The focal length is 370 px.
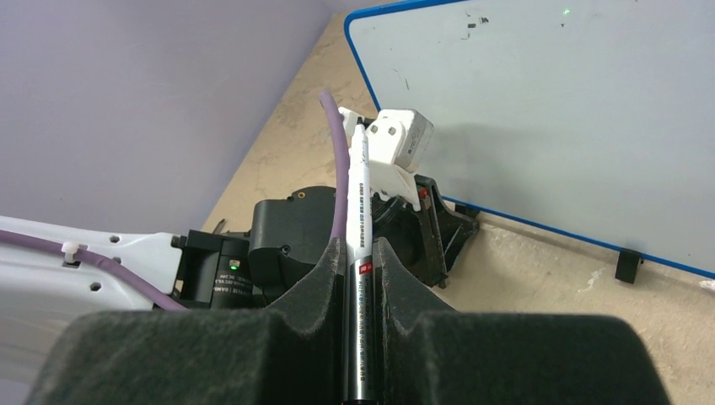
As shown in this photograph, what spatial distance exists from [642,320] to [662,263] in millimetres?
48

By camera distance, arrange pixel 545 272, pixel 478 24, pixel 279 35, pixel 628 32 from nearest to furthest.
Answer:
pixel 628 32 → pixel 478 24 → pixel 545 272 → pixel 279 35

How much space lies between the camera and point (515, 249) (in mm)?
356

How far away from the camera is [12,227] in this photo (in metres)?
0.214

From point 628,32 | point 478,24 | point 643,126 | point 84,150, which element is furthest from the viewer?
point 84,150

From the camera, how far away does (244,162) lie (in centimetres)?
76.5

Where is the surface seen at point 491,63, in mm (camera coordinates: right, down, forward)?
(87, -98, 248)

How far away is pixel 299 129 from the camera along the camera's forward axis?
0.702 m

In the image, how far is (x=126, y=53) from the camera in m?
0.617

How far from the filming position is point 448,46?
0.262m

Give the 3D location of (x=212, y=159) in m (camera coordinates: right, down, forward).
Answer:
(-0.313, -0.100, 0.750)

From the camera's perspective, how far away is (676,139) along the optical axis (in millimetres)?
204

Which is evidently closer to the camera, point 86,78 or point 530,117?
point 530,117

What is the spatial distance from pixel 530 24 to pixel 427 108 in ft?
0.391

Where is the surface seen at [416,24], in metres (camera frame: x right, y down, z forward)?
(0.038, -0.134, 0.266)

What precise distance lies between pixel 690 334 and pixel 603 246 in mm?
80

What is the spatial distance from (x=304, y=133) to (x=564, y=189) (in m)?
0.497

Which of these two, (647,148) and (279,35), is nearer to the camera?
(647,148)

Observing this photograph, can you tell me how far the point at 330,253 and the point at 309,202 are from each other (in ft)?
0.322

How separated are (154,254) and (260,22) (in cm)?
68.5

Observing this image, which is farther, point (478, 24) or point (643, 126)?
point (478, 24)

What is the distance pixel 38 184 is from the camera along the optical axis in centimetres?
56.7

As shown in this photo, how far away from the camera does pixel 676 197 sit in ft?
0.750
